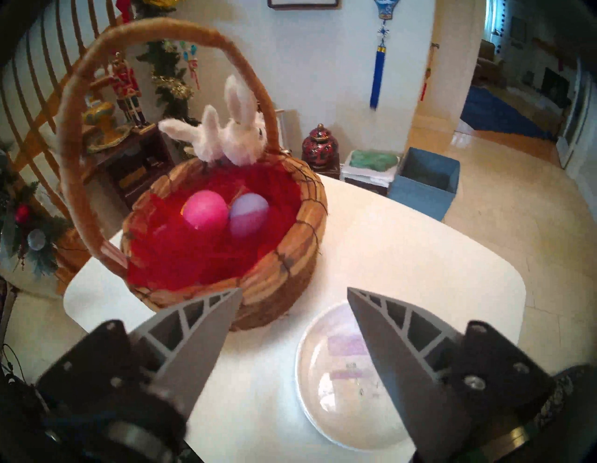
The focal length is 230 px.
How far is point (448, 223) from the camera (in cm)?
140.1
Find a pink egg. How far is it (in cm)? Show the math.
Position in the image: (204, 211)
Endpoints: (189, 197), (226, 226)
Span in the image = sqrt((226 - 189)^2 + (226 - 197)^2) = 47 px
True span ≈ 4.2 cm
Distance from the camera = focal length * true span / span in the image = 230 * 4.2 / 47 = 20.6 cm
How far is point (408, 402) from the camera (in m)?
0.064
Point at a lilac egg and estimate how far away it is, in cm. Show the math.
Position in the image: (249, 209)
Endpoints: (243, 237), (253, 193)
Span in the image = sqrt((253 - 243)^2 + (237 - 193)^2) = 45 px
True span ≈ 4.5 cm
Distance from the camera = focal length * true span / span in the image = 230 * 4.5 / 45 = 23.0 cm
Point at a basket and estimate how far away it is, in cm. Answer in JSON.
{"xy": [278, 278], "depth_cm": 17.9}
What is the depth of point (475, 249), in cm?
32.3
